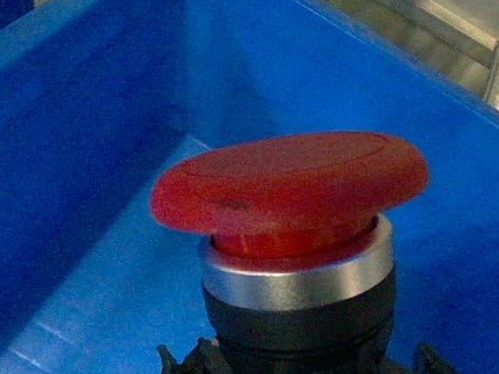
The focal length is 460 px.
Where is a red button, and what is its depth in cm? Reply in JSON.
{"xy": [287, 196], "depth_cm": 6.5}
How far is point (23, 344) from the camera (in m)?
0.29
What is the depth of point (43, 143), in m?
0.24
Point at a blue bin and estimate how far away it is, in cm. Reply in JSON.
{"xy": [51, 287], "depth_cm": 30.6}
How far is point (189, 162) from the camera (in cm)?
8.2
